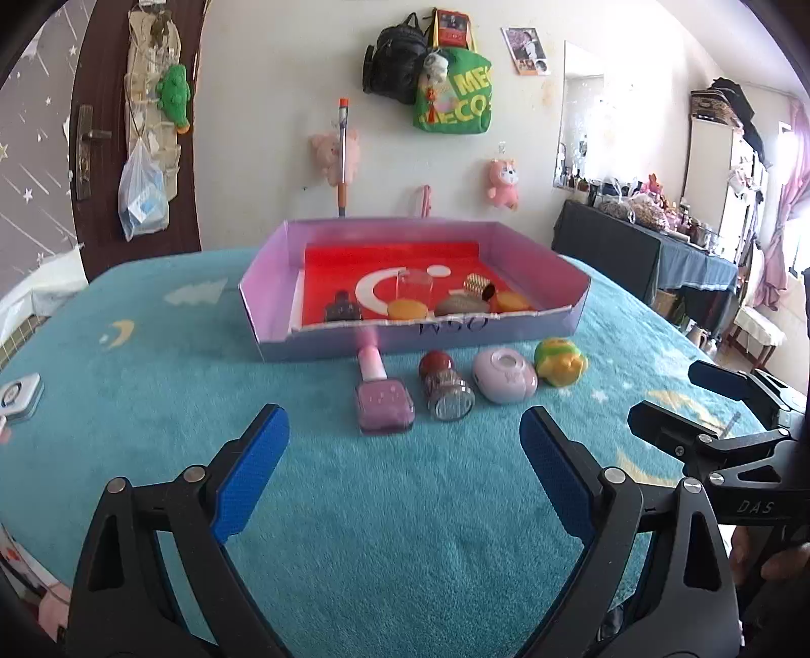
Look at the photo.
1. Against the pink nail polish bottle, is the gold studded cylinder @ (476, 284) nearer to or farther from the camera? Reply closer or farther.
farther
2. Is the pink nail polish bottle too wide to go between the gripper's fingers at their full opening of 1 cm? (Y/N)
Y
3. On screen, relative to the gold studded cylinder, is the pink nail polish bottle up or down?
down
